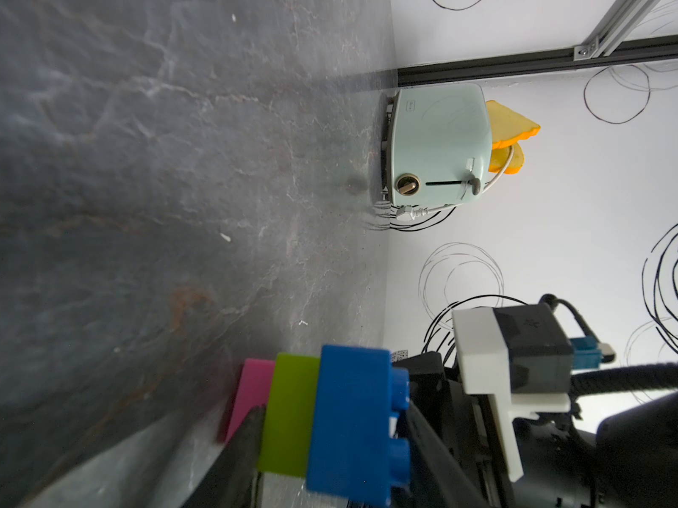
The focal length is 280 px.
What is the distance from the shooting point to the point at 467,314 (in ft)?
0.495

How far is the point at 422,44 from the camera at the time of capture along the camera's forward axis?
0.628 m

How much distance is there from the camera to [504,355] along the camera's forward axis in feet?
0.422

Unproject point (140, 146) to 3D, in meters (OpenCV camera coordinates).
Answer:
(-0.048, -0.024, 0.068)

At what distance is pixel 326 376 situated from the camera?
0.074m

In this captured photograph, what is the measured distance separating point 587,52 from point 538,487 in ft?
2.610

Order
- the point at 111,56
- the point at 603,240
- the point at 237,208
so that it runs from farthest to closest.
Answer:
the point at 603,240 → the point at 237,208 → the point at 111,56

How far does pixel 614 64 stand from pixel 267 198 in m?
0.866

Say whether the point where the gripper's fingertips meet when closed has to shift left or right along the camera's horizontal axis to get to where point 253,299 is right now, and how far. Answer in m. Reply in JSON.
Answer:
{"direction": "left", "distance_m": 0.034}

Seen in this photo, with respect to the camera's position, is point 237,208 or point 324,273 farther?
point 324,273

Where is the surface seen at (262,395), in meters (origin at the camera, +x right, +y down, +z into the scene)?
(-0.029, 0.050, 0.107)

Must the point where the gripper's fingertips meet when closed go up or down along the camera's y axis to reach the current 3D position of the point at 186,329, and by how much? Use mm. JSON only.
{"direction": "up", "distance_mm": 30}

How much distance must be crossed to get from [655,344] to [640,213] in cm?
25.5

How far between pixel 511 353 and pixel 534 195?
0.670 metres

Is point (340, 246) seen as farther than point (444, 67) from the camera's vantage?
No

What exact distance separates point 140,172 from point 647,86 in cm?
93.5

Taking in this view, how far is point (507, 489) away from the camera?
152 mm

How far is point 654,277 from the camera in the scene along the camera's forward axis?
0.605 metres

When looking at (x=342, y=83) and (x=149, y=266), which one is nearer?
(x=149, y=266)

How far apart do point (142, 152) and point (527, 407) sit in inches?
7.05

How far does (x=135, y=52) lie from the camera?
0.066 meters

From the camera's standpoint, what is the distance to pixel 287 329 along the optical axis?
15.5 centimetres

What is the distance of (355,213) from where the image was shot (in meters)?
0.308

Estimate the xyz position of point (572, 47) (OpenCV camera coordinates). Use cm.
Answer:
(49.8, -41.4, 62.9)

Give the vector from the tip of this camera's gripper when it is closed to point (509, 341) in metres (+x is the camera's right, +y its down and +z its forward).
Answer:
(0.080, -0.014, 0.037)

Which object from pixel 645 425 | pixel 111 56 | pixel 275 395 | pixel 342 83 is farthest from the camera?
pixel 342 83

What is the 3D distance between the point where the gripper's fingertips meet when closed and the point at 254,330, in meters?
0.048
